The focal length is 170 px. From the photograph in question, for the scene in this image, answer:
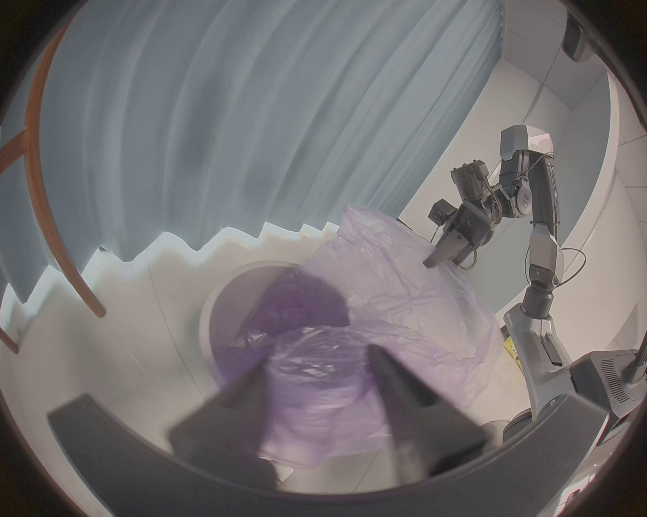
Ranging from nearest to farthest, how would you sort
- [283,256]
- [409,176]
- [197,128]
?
1. [197,128]
2. [283,256]
3. [409,176]

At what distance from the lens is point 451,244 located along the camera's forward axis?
19.6 centimetres

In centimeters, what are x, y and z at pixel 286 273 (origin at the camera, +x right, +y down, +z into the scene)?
(-6.3, 2.5, 29.2)

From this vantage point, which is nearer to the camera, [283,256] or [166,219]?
[166,219]

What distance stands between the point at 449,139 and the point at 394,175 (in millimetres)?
1079

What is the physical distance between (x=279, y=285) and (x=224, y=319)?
10.7 centimetres

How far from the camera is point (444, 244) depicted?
7.85 inches

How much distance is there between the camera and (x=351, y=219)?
0.236 m

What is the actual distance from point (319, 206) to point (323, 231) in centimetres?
18.5

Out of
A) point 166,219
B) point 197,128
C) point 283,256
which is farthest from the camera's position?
point 283,256

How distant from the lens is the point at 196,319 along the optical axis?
0.346m

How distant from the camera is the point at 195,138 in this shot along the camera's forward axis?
0.922 feet

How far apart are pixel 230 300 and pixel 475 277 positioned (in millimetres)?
2184

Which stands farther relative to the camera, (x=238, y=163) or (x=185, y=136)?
(x=238, y=163)

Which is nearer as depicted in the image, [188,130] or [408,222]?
[188,130]

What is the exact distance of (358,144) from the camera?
2.202ft

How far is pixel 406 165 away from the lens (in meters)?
1.111

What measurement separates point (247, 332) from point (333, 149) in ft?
2.087

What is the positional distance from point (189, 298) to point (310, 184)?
566mm

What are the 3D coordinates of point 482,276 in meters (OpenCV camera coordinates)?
(1.641, 0.185, 1.416)

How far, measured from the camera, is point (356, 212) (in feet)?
0.763

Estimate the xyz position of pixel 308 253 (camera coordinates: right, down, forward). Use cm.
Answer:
(-6.7, -2.1, 76.8)

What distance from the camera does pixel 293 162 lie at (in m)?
0.592
